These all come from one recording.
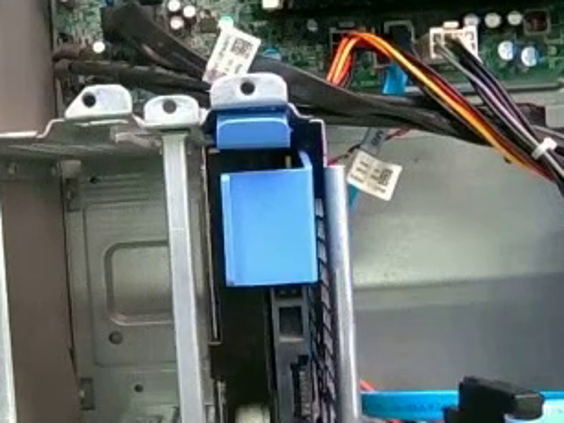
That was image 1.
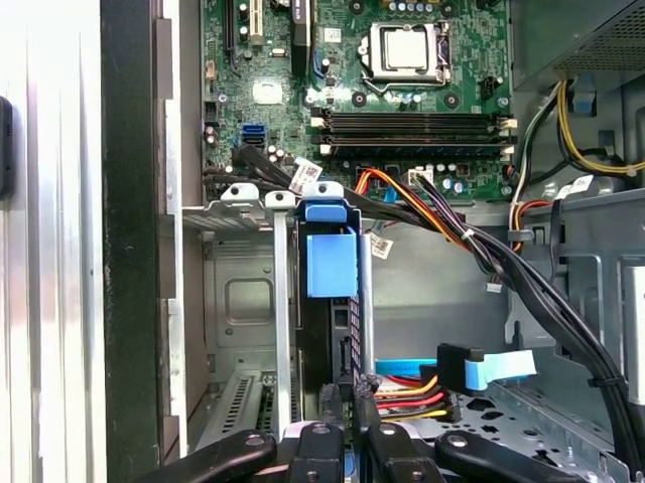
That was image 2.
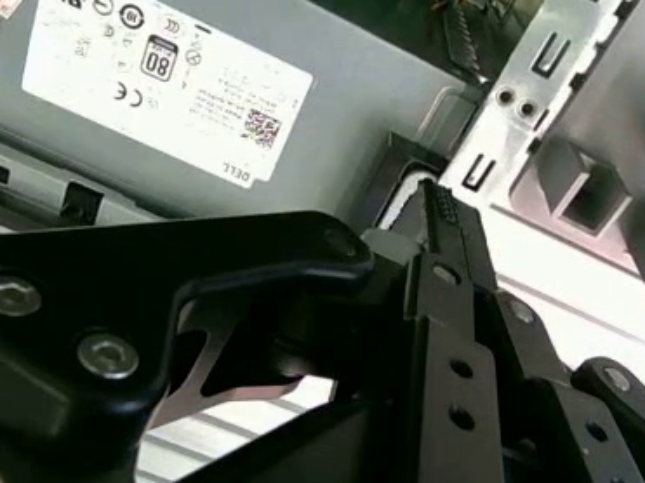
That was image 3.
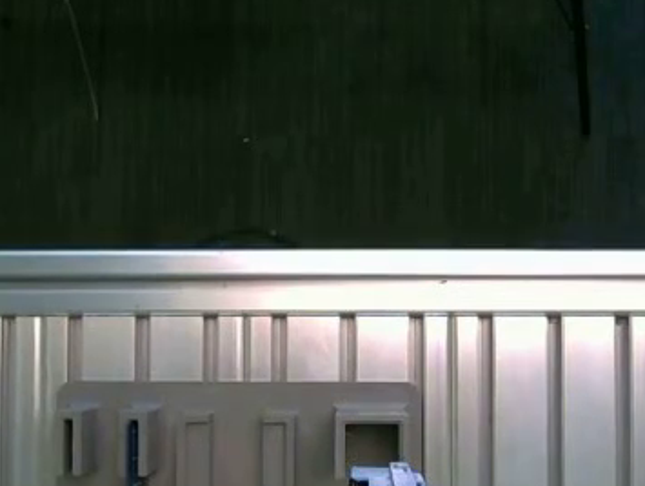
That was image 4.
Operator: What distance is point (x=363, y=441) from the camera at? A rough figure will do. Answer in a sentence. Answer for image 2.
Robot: That's 11 cm.
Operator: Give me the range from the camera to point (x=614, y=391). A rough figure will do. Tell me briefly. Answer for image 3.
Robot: 11 cm from the camera.
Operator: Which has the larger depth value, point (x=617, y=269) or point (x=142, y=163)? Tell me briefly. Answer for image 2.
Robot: Point (x=617, y=269), by depth.
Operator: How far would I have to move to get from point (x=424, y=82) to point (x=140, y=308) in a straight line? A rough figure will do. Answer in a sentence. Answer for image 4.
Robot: It's about 95 cm.
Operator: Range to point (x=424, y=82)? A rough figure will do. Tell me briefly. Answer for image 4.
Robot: 127 cm or so.
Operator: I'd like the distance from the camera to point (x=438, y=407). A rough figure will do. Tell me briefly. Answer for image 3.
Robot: 8 cm, roughly.
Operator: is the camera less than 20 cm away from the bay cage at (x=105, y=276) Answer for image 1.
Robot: No
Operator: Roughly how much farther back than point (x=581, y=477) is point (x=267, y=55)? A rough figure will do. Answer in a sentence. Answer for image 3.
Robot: My estimate is 12 cm.
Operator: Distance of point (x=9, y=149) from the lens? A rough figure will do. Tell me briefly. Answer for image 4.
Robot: About 130 cm from the camera.
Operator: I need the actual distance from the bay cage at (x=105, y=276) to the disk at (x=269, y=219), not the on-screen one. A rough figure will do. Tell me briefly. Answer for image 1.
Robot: Somewhere around 17 cm.
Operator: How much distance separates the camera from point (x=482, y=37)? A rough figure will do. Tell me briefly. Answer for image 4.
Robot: About 128 cm from the camera.
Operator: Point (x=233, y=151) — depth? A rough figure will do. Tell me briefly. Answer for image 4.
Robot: 128 cm.
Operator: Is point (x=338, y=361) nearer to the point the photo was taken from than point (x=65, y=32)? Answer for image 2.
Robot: Yes
